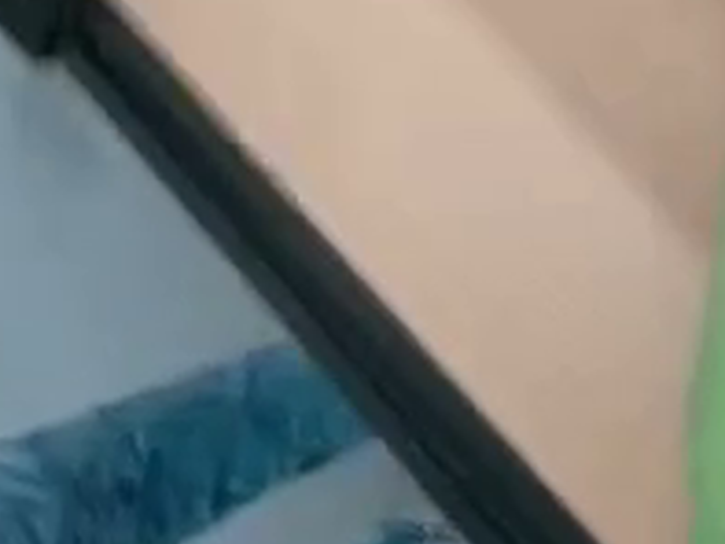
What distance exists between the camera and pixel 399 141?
181 mm

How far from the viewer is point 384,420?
0.636 ft

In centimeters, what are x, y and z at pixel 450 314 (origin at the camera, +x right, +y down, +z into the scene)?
(1.4, 0.7, 18.1)

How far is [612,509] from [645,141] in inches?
2.09

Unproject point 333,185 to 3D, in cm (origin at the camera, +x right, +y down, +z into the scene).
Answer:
(-0.4, -1.3, 19.2)

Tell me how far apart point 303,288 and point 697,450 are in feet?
0.238

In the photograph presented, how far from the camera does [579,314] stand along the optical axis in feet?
0.545

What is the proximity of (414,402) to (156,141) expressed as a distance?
6.8 centimetres

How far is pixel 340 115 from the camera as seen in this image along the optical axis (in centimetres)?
18.8

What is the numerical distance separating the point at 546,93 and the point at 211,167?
0.068 m

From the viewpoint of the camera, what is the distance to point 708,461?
15.7cm

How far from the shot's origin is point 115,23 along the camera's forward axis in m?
0.218

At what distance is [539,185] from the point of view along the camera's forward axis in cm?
16.7

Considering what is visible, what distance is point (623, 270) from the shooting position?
0.527 ft

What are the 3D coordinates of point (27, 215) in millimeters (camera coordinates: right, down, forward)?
(-451, -73, 1652)

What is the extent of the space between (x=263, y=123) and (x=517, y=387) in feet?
0.200

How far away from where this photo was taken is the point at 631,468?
16.6cm
